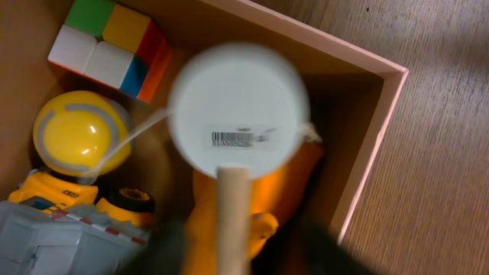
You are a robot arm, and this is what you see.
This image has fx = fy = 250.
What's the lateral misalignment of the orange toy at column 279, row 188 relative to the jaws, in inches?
right 0.7 inches
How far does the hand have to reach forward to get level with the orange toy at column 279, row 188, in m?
0.038 metres
